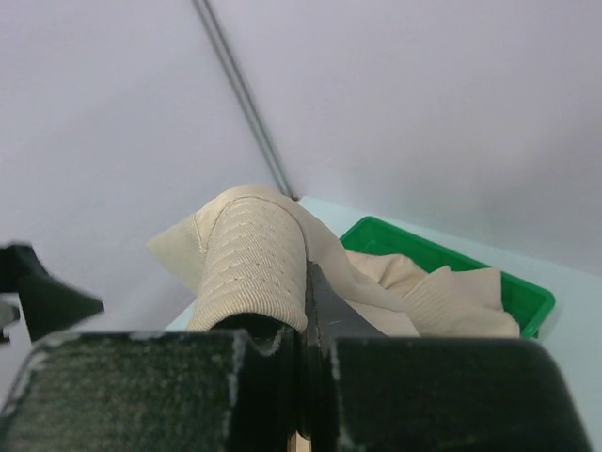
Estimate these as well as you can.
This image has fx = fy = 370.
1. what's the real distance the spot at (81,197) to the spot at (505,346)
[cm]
80.2 cm
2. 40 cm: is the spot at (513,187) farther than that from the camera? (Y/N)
Y
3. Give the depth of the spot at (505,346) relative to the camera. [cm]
3.4 cm
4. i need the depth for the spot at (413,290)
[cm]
44.8 cm
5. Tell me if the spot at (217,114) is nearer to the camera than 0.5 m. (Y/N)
N
